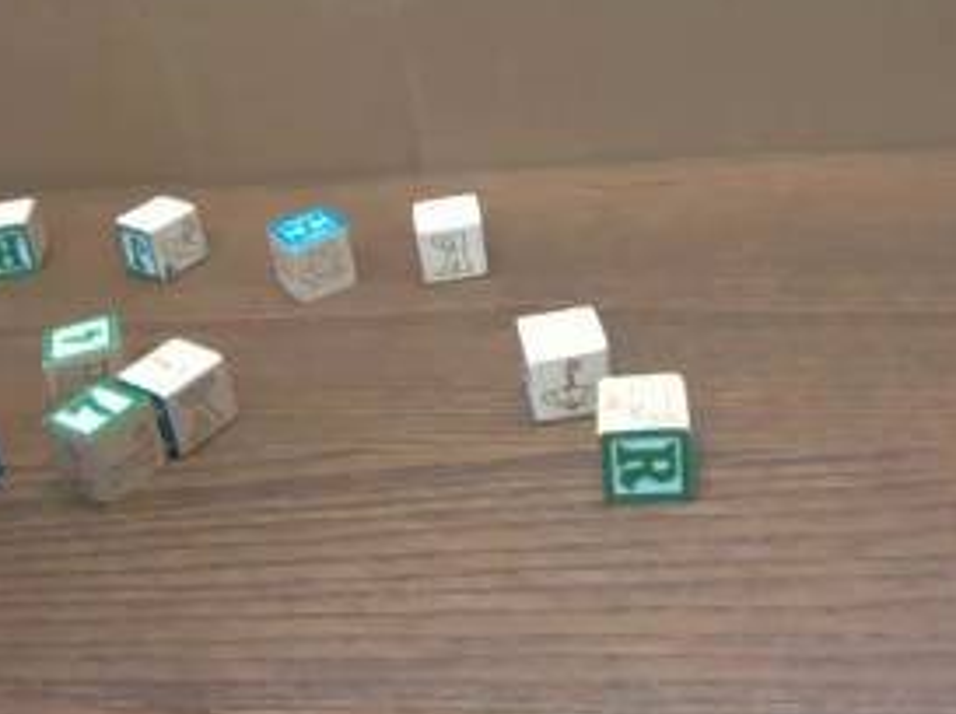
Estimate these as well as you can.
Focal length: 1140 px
**If this shot were displayed unmirrored, unlike a selfie preview, is the small white-sided wooden cube @ <565, 341> on the left or right of the blue-marked cube @ <316, 267>?**
Right.

**In a mirrored, selfie-style preview of this shot, which way from the blue-marked cube @ <316, 267> is the small white-sided wooden cube @ <565, 341>: right or left?**
Left.

**In which direction, right or left, would the teal-lettered cube @ <642, 397> travel across the frame if it were taken away from the middle?**
Right.

**If a level laser beam moves upward across the image from its bottom, which of the teal-lettered cube @ <642, 397> or the blue-marked cube @ <316, 267> does it cross first?**
The teal-lettered cube.

